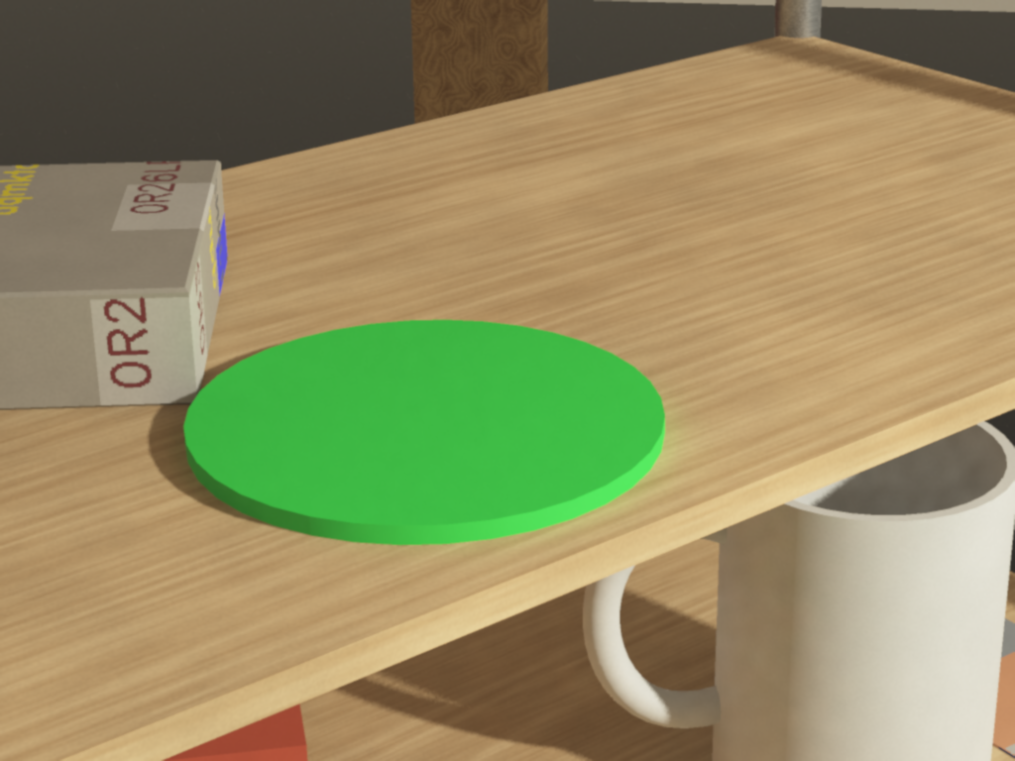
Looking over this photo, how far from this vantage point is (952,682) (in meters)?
0.539

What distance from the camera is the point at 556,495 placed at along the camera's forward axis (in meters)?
0.393

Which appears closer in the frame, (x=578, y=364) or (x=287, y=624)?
(x=287, y=624)

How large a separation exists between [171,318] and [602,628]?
0.576 ft

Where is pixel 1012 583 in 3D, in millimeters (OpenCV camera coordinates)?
(163, 65, 683)

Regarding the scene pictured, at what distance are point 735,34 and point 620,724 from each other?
12.150 ft

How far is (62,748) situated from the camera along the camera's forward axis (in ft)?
1.072

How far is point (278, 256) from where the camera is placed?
20.43 inches

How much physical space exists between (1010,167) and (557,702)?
7.91 inches

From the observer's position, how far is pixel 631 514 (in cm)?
39.4

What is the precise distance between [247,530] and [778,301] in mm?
154

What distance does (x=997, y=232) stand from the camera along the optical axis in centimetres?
52.8

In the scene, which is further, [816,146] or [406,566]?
[816,146]

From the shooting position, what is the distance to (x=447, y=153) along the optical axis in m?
0.590

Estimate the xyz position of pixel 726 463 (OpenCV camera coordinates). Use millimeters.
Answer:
(43, 16, 413)

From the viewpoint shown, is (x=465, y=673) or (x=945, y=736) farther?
(x=465, y=673)

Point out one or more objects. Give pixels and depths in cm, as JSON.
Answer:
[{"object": "coaster", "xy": [424, 432], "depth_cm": 41.8}]

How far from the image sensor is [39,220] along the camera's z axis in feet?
1.534
